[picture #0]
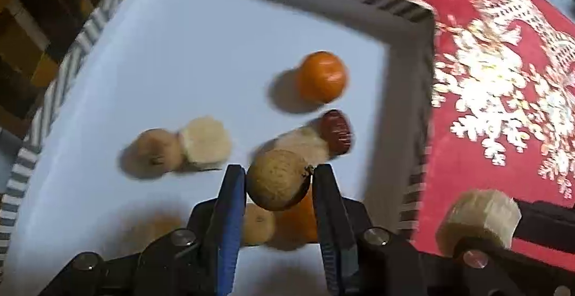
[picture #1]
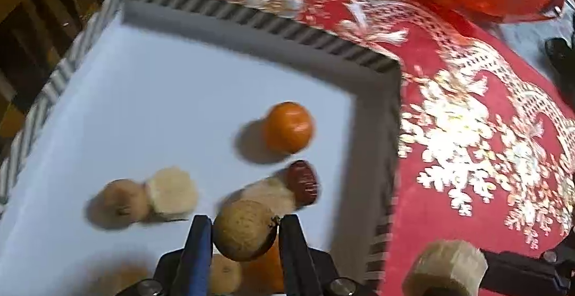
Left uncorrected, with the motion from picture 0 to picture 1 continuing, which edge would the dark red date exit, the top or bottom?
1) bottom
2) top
1)
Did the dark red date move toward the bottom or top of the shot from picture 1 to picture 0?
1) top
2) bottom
1)
